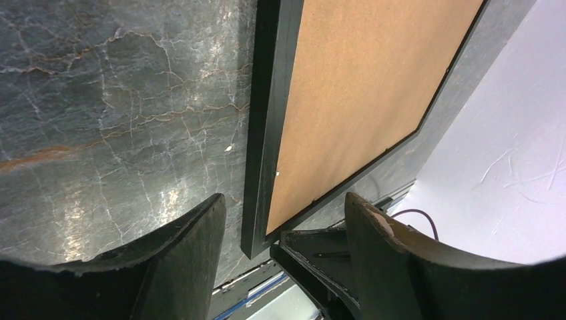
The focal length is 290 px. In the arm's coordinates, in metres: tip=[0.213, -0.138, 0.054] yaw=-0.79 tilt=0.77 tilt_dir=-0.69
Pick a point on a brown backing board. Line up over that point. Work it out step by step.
Brown backing board: at (378, 46)
Spot straight below the gripper: (227, 149)
Gap right in the picture ≈ 0.133 m
Gap up in the picture ≈ 0.025 m
Picture right, in the arm's axes = (cos(yaw), sin(yaw)) = (cos(-0.79), sin(-0.79)) = (0.704, -0.710)
Picture up, in the arm's axes = (-sin(yaw), cos(yaw)) = (0.710, 0.704)
Move = gap right * picture right + gap up * picture up = 0.133 * (0.704, -0.710) + 0.025 * (0.710, 0.704) = (0.111, -0.077) m
Target = tip + move = (0.213, -0.138) + (0.111, -0.077) = (0.324, -0.215) m
Distance to move = sqrt(0.111^2 + (-0.077)^2) = 0.135 m
Lined up before the move (within 0.02 m)? 0.135 >= 0.02, so no
